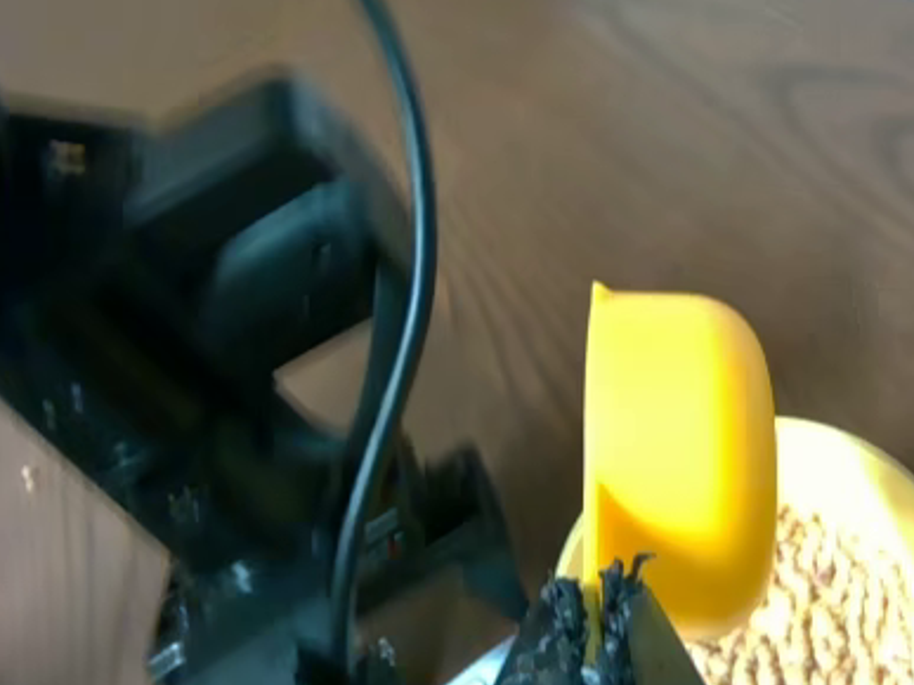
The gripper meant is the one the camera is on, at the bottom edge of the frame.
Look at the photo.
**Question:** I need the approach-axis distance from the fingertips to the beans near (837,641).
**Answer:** 0.107 m

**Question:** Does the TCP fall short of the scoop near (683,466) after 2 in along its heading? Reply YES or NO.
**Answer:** NO

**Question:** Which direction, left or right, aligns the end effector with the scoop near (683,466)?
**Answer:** right

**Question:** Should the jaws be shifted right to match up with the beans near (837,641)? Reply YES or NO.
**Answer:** YES

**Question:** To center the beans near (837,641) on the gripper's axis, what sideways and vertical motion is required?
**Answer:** 0.081 m right; 0.099 m down

